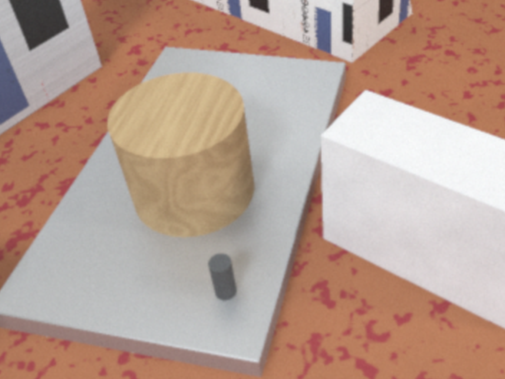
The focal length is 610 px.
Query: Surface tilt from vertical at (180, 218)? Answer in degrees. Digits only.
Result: 0
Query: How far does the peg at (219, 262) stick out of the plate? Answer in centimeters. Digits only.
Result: 2
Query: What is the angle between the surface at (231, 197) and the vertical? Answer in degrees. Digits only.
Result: 0
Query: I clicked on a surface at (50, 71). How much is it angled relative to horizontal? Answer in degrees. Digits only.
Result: 90
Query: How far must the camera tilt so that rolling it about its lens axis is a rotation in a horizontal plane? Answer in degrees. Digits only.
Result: 45
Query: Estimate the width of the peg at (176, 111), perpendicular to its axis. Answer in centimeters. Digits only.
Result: 5
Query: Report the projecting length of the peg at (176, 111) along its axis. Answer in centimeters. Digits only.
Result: 4
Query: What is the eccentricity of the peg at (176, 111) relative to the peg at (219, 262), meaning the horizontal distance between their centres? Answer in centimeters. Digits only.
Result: 6
